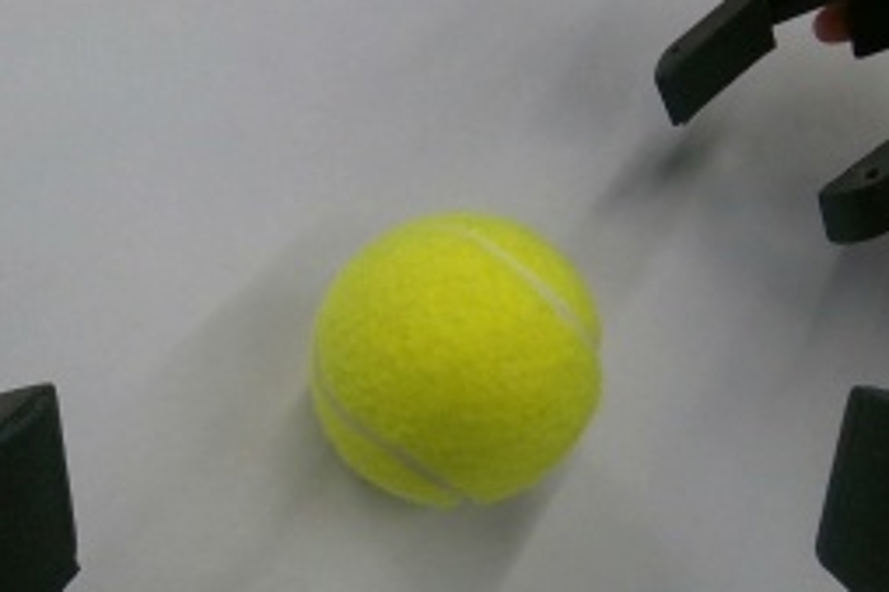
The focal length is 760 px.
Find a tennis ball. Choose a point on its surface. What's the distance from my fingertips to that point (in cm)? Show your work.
Where the fingertips would meet: at (432, 413), depth ≈ 11.2 cm
Tennis ball: at (460, 324), depth ≈ 14.6 cm
Forward = object depth - fingertip depth = 14.6 - 11.2 = 3.4 cm
Right of the fingertips ≈ 0.8 cm
Down from the fingertips ≈ -1.6 cm
Straight-line distance = sqrt(forward^2 + right^2 + down^2) = sqrt(3.4^2 + 0.8^2 + (-1.6)^2) = 3.8 cm
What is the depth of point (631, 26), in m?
0.32
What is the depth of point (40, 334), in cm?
18.8
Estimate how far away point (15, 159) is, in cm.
21.0
